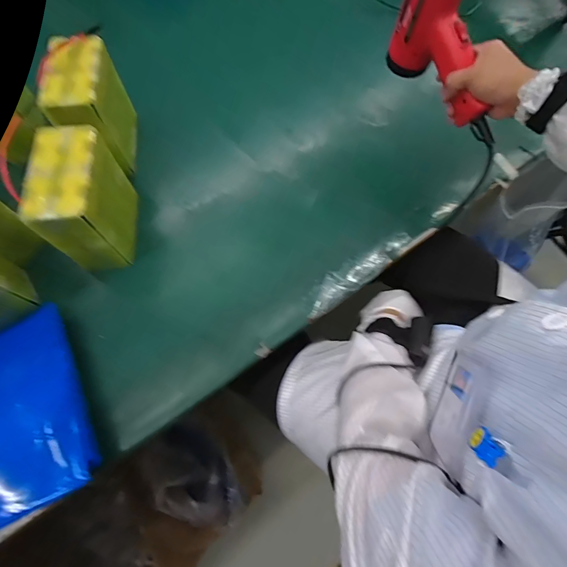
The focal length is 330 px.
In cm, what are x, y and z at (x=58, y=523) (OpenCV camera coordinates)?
(-58.9, 62.7, 86.3)

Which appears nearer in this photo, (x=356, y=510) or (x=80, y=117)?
(x=356, y=510)

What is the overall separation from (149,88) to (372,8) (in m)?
0.517

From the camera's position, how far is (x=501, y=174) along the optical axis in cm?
59.8

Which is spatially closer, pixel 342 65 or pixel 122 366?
pixel 122 366

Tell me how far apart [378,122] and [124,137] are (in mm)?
454

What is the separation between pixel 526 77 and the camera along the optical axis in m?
0.407

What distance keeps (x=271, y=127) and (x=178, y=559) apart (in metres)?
0.890

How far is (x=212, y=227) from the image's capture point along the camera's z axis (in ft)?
1.818

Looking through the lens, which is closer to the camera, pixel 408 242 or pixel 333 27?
pixel 408 242

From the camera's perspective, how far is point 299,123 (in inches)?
24.83

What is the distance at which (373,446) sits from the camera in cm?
30.9

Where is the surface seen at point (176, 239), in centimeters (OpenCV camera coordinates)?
(-17.6, -7.3, 54.1)

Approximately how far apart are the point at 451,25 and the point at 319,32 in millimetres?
326

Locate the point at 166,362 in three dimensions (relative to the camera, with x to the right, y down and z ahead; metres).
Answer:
(-0.175, 0.117, 0.493)

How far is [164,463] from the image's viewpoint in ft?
2.519

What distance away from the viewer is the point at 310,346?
1.849 ft

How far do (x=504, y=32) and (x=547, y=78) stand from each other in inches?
21.12

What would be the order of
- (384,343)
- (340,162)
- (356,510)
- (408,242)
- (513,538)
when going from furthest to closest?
1. (340,162)
2. (408,242)
3. (384,343)
4. (356,510)
5. (513,538)

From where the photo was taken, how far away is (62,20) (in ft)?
2.349

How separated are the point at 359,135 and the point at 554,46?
0.527 metres

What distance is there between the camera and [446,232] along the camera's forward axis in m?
0.604

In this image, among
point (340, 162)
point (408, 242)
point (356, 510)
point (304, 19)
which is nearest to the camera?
point (356, 510)
